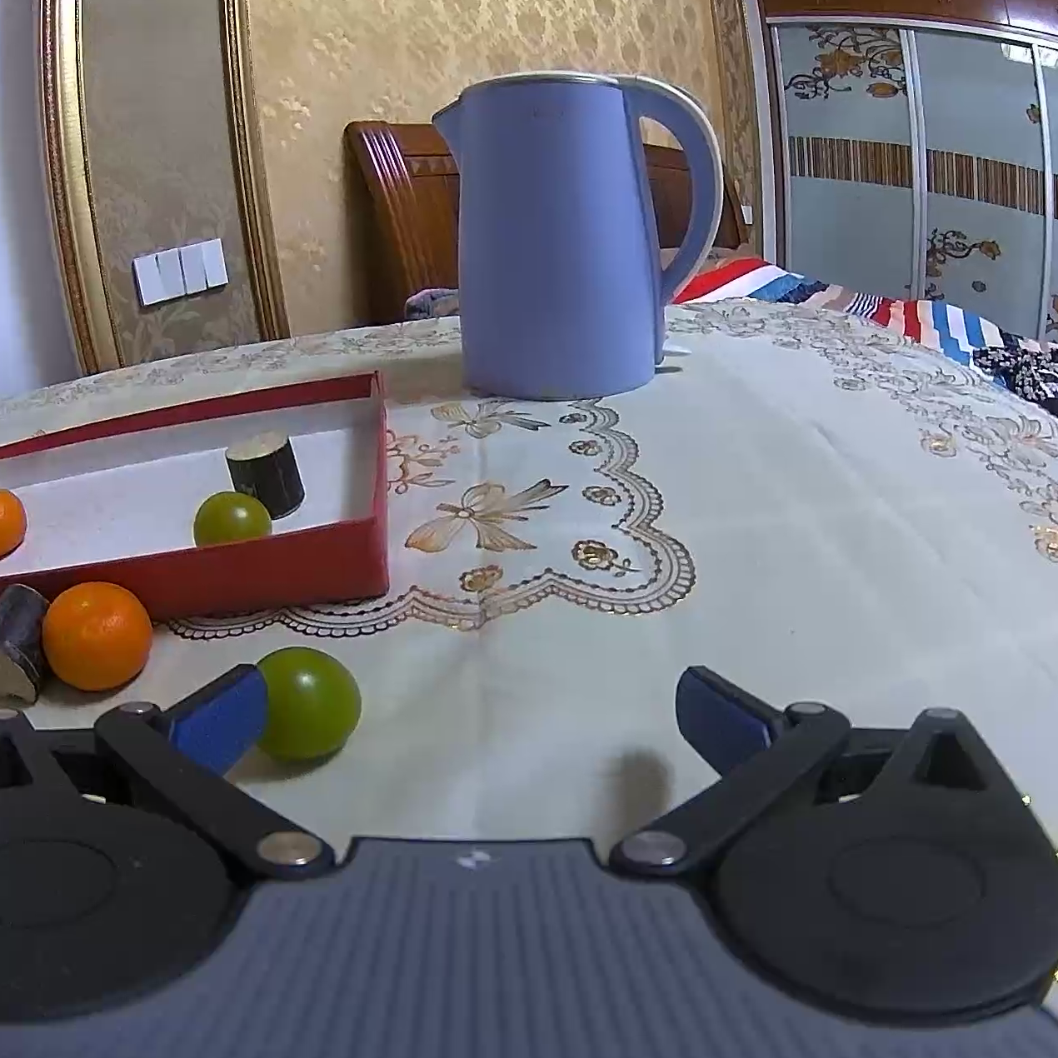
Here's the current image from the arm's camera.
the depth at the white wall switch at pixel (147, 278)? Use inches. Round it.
It's 37 inches away.

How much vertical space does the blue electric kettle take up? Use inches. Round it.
I'd say 8 inches.

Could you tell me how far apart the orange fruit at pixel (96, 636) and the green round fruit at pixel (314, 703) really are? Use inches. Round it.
Just about 4 inches.

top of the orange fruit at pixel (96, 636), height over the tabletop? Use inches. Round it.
Its top is 1 inch up.

